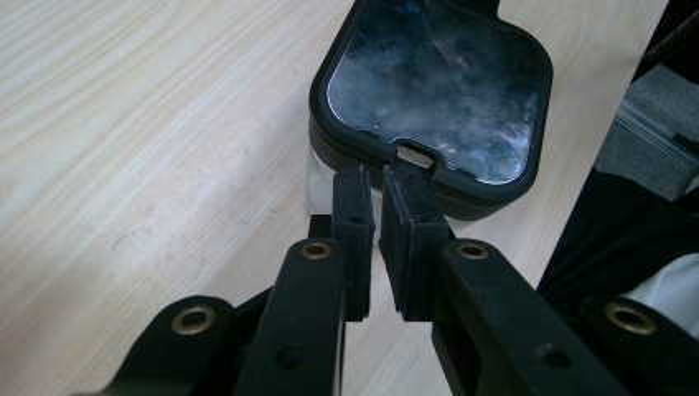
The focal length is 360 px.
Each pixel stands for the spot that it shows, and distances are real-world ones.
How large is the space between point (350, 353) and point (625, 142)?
1242 millimetres

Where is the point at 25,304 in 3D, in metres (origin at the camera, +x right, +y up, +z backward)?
(-0.138, -0.045, -0.152)

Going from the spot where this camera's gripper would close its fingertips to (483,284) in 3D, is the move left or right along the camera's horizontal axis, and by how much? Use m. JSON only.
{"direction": "right", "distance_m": 0.018}

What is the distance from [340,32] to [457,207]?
0.07m

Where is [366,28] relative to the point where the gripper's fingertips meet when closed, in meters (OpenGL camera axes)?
(0.001, 0.051, -0.010)

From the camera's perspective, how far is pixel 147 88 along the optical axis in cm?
19.6

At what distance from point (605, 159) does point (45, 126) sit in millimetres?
1239

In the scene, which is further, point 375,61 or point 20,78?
point 20,78

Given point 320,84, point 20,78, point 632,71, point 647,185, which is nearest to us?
point 320,84

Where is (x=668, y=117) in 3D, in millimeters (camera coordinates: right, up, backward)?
(1005, 253, -1119)

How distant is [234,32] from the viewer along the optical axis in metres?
0.22

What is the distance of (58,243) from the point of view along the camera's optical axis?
16.2 centimetres

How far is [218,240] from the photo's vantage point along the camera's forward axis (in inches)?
6.82

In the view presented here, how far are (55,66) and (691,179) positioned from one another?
1.45m

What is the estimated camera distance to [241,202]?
7.14 inches

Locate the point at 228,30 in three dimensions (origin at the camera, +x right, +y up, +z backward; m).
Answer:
(-0.074, 0.103, -0.218)

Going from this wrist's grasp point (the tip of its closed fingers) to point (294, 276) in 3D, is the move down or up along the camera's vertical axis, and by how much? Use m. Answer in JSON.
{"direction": "down", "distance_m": 0.019}

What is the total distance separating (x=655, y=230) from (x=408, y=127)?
12.10 inches

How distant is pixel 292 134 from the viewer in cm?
20.0

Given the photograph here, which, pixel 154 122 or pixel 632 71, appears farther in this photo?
pixel 632 71

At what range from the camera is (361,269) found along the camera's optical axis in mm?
76

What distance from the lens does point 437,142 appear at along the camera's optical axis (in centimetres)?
10.6

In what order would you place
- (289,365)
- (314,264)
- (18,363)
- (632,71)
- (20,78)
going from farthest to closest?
1. (632,71)
2. (20,78)
3. (18,363)
4. (314,264)
5. (289,365)

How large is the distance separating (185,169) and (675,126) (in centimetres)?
145.3

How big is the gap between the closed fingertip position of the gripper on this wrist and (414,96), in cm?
3.1

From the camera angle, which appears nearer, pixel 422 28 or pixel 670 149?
pixel 422 28

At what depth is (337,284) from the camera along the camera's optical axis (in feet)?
0.21
